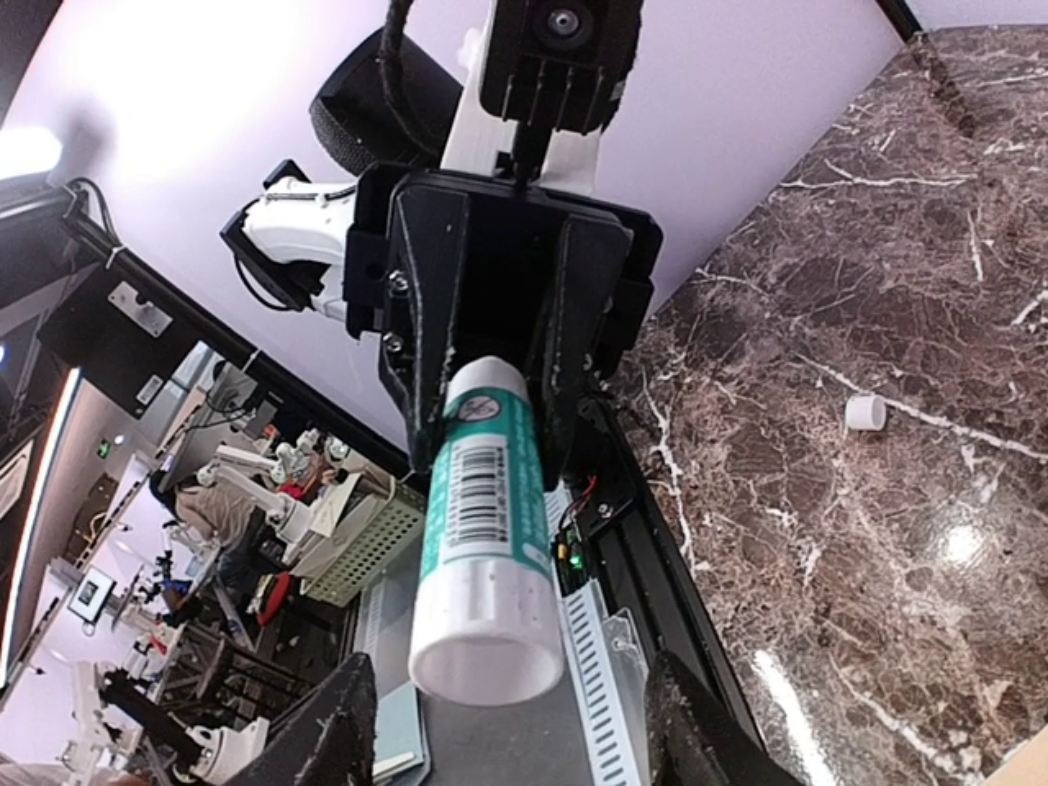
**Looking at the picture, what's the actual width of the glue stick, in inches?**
0.8 in

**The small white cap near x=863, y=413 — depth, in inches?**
13.0 in

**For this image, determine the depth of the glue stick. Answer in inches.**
2.9 in

